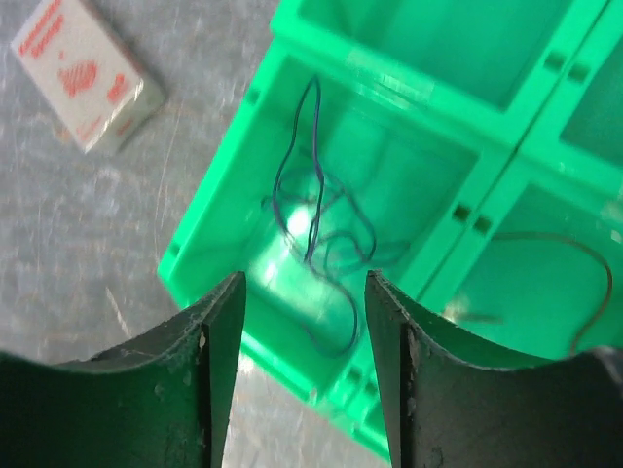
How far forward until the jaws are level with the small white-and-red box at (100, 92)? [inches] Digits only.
7

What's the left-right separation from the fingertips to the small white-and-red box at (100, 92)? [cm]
left 15

